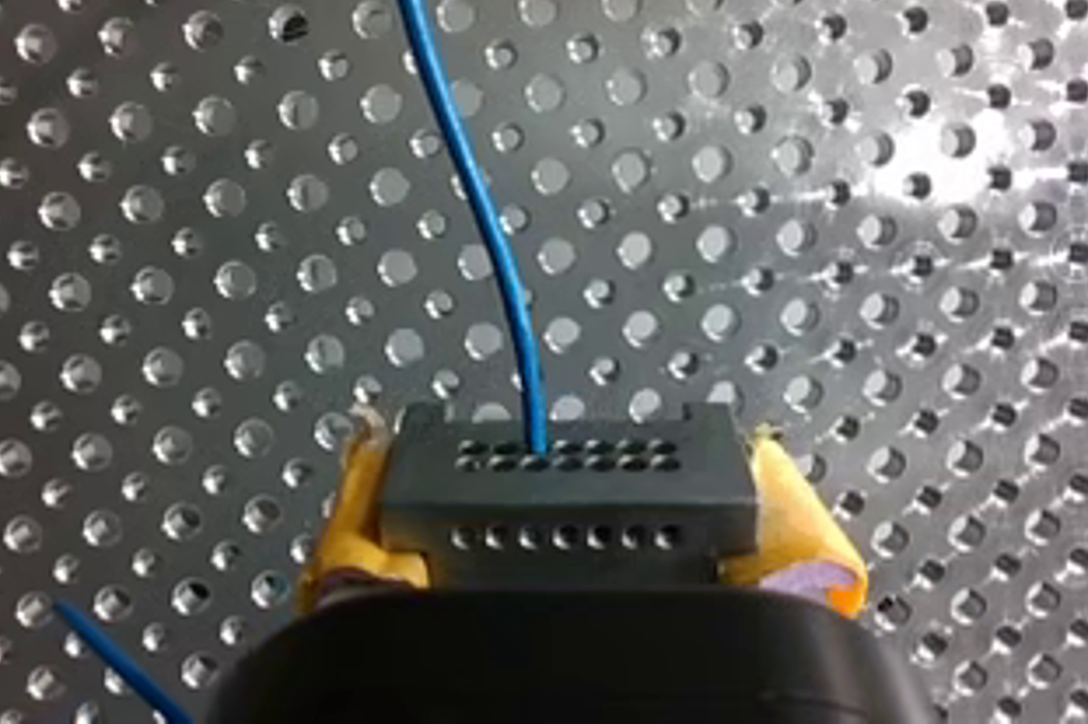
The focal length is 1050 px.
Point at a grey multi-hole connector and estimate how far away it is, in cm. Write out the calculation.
Pixel: (624, 508)
Edge pixels: (383, 494), (753, 494)
Size in pixels = 753 - 383 = 370 px
Actual size: about 4.1 cm
Distance from the camera = focal length * actual size / size in pixels = 1050 * 4.1 / 370 = 11.6 cm
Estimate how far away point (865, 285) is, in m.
0.266
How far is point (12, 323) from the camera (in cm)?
26.0
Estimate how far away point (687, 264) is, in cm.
26.4
